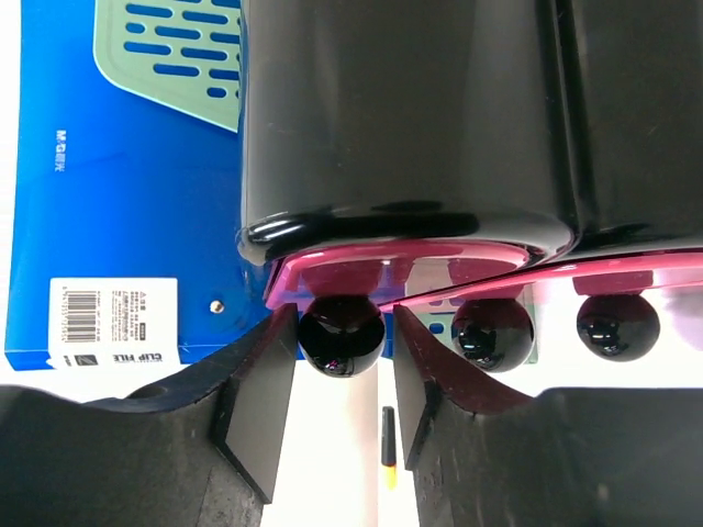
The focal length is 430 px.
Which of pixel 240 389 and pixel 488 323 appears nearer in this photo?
pixel 240 389

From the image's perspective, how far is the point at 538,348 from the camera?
28.1 cm

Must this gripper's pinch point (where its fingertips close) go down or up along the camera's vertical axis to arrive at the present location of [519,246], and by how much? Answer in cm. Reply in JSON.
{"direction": "up", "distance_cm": 2.2}

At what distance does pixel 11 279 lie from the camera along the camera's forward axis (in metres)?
0.243

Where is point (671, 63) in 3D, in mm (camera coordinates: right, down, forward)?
(59, -37, 80)

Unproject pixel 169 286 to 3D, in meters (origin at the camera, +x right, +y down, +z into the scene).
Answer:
(-0.116, 0.015, 0.261)

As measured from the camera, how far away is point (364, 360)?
14.3 centimetres

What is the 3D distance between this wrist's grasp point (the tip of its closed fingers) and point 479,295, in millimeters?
49

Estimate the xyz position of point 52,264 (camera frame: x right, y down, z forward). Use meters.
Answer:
(-0.180, 0.002, 0.248)

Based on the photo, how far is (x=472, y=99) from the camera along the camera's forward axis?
0.065 meters

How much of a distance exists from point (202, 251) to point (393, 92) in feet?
0.744

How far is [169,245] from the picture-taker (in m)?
0.262

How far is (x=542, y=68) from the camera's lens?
2.84 inches

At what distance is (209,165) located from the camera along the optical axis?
10.52 inches

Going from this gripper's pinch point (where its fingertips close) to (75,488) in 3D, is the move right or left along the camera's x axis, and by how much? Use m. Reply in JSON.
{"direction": "left", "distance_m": 0.021}

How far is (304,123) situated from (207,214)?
21.8 cm

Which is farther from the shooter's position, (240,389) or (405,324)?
(405,324)

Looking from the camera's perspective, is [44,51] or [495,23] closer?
[495,23]

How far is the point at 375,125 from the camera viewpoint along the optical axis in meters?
0.064

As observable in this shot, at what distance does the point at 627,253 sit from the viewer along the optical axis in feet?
0.274

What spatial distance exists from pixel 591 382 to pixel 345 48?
9.33 inches

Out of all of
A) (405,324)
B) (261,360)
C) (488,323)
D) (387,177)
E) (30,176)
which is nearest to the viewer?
(387,177)

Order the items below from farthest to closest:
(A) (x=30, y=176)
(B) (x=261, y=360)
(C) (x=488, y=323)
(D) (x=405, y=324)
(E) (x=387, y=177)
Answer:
1. (A) (x=30, y=176)
2. (C) (x=488, y=323)
3. (D) (x=405, y=324)
4. (B) (x=261, y=360)
5. (E) (x=387, y=177)

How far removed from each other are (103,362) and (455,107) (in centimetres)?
27.5

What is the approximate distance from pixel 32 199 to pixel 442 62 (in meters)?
0.275

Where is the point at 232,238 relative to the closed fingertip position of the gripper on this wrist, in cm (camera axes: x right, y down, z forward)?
(-7.4, -3.3, 12.0)

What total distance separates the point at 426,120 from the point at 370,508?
29.06 inches
